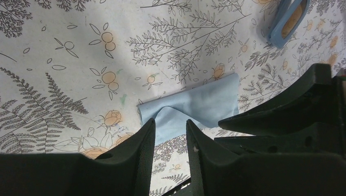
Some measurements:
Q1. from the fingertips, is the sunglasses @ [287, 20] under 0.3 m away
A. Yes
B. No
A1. A

